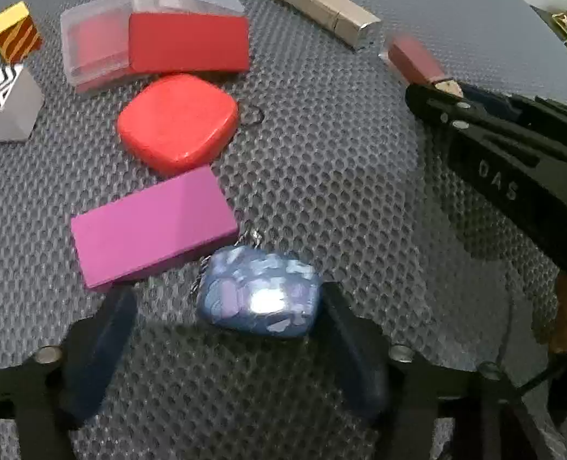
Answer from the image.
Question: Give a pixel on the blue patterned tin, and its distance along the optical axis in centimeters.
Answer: (259, 298), 10.8cm

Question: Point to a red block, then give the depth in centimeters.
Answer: (189, 41), 13.8cm

